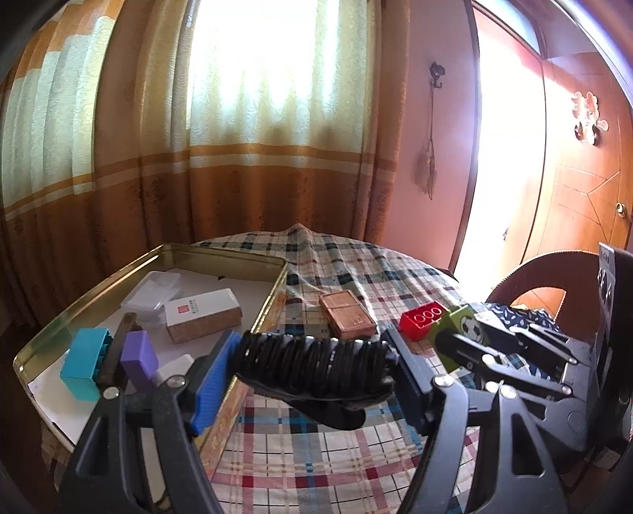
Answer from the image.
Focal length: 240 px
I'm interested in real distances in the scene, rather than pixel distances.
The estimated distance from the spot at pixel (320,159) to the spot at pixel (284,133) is 137 mm.
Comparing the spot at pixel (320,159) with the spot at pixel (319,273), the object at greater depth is the spot at pixel (320,159).
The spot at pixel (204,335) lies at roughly 220 mm from the camera.
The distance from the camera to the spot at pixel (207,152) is 587 mm.
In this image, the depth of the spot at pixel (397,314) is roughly 291 mm.
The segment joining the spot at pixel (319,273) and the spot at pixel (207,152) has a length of 504 mm.
